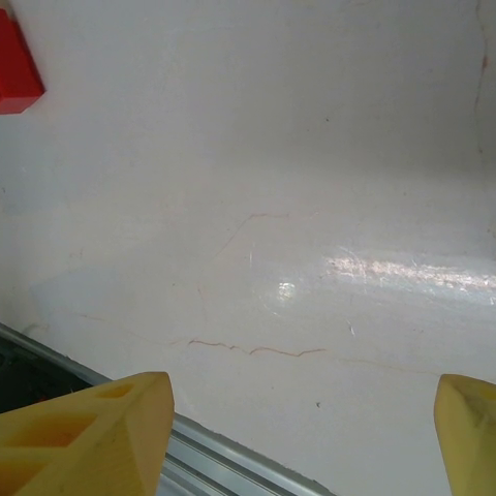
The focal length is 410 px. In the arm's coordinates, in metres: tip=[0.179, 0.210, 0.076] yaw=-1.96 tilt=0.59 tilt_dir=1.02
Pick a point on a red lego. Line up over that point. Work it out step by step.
Red lego: at (3, 71)
Going straight down, the gripper lands at: (405, 287)
Gap right in the image ≈ -0.227 m
Gap up in the image ≈ 0.074 m
Image right, in the arm's axes = (cos(yaw), sin(yaw)) = (cos(-1.96), sin(-1.96)) = (-0.379, -0.925)
Image up, in the arm's axes = (-sin(yaw), cos(yaw)) = (0.925, -0.379)
Move = gap right × image right + gap up × image up = -0.227 × (-0.379, -0.925) + 0.074 × (0.925, -0.379) = (0.154, 0.182) m
New position = tip + move = (0.179, 0.210) + (0.154, 0.182) = (0.333, 0.392) m
Distance to move = √(0.154² + 0.182²) = 0.238 m
Already lined up (within 0.02 m)? 0.238 ≥ 0.02, so no
